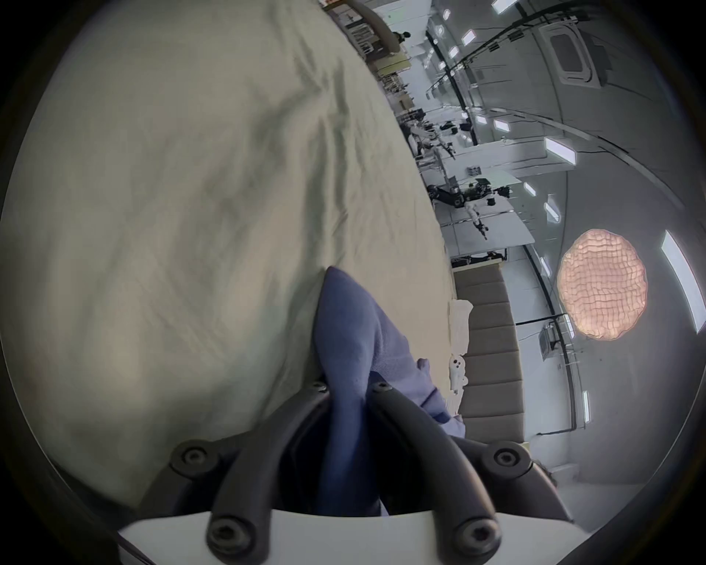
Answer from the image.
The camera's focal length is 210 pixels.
Determine whether the point at (442, 321) is positioned farther from the camera than the point at (416, 148). Answer yes or no.
no
I need to know: is the point at (299, 248) over 20cm from the camera? Answer yes or no.
no
Less than 8.6cm between the lens and the point at (337, 175)? Answer yes or no.
no
How far into the scene is the point at (239, 200), counting from the camera?
8.3cm
How far from the camera would you say the point at (242, 286) is?
8.1cm
